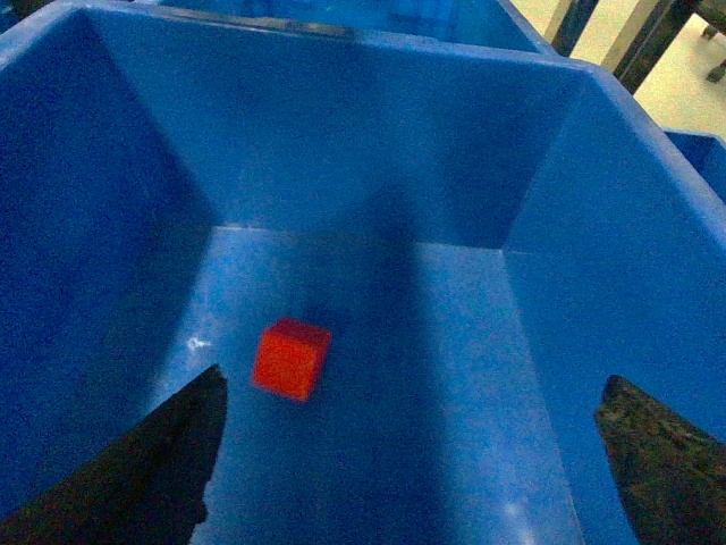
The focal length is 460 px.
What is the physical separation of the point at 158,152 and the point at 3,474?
0.228 m

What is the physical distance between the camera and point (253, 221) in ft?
1.294

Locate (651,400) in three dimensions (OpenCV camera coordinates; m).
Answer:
(0.056, 0.024, 0.091)

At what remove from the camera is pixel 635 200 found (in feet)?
0.808

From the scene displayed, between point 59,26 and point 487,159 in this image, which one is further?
point 487,159

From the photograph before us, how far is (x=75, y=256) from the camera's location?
276mm

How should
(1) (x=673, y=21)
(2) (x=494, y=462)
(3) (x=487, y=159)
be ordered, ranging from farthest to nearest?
1. (1) (x=673, y=21)
2. (3) (x=487, y=159)
3. (2) (x=494, y=462)

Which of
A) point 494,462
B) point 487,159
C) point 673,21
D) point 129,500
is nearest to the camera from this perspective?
point 129,500

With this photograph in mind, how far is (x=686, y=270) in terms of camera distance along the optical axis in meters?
0.207

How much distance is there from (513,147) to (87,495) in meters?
0.343

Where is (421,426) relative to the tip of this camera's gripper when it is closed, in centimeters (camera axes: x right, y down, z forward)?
(2.4, 7.2, 20.0)

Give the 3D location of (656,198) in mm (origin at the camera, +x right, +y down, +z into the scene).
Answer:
(146, -44, 231)

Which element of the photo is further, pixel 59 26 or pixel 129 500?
pixel 59 26

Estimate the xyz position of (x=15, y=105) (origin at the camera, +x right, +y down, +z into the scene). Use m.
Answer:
(-0.177, -0.088, 0.222)

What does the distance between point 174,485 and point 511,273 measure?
359 mm

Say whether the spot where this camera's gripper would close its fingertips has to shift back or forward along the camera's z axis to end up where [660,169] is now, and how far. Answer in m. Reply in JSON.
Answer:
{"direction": "forward", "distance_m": 0.129}

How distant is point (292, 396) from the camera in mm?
302

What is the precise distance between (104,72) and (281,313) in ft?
0.654

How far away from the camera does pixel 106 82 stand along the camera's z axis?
0.961ft

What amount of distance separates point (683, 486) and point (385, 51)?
291 millimetres

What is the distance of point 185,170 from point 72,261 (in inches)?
4.61

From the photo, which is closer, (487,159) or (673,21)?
(487,159)

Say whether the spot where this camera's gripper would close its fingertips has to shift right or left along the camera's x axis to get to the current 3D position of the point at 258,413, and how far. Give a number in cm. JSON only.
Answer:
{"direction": "left", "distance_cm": 8.2}

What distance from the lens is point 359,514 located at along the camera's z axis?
0.854ft

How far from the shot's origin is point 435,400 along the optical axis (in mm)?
314

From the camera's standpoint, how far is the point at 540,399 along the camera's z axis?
1.065ft

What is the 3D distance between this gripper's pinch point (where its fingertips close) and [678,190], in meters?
0.194
